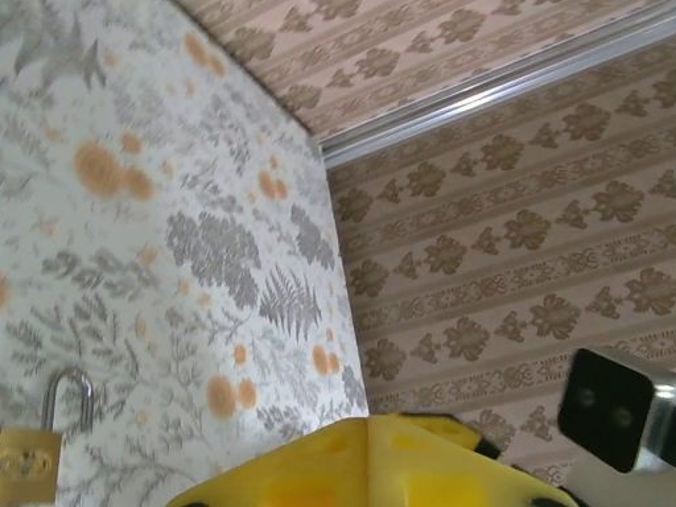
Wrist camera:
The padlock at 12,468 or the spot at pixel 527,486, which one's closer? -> The spot at pixel 527,486 is closest.
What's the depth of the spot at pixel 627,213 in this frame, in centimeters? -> It's roughly 73.4 cm from the lens.
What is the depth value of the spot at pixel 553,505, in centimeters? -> It's 6.0 cm away.
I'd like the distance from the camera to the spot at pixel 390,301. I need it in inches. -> About 33.7 in from the camera.
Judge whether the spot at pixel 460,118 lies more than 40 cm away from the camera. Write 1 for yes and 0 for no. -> 1
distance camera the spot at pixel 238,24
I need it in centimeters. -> That's 68.5 cm.
